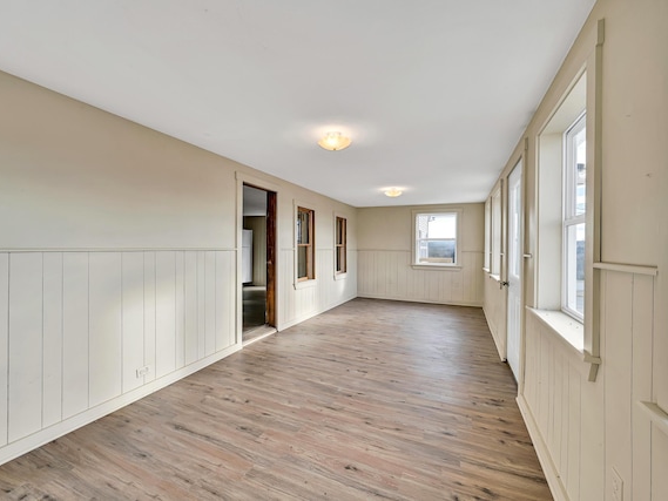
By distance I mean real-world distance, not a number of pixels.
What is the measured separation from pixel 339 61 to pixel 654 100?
1.34m

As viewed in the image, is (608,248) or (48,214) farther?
(48,214)

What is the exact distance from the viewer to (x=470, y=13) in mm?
1322

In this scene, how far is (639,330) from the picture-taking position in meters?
0.92

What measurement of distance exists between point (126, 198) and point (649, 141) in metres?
3.04

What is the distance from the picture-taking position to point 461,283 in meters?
6.79

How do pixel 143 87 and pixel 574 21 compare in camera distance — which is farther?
pixel 143 87

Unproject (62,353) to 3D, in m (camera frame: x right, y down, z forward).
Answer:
(-1.86, 0.71, 2.02)

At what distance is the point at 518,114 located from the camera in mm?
2273

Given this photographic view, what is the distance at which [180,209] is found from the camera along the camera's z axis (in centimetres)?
291

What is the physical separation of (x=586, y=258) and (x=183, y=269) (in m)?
3.07

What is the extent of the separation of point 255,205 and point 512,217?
5.70 metres

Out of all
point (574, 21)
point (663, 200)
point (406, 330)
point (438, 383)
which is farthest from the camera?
point (406, 330)

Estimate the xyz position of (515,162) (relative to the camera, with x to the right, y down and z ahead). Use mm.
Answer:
(1770, -858, 2941)

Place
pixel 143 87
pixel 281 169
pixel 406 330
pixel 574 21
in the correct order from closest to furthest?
pixel 574 21
pixel 143 87
pixel 281 169
pixel 406 330

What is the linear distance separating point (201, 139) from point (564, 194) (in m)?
3.01

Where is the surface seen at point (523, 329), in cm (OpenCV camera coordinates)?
(153, 64, 245)

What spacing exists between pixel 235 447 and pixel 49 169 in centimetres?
223

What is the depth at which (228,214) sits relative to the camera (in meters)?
3.52

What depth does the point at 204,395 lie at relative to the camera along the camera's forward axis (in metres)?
2.61

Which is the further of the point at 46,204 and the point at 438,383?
the point at 438,383

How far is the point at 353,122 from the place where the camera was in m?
2.45

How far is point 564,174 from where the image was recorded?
6.44 ft
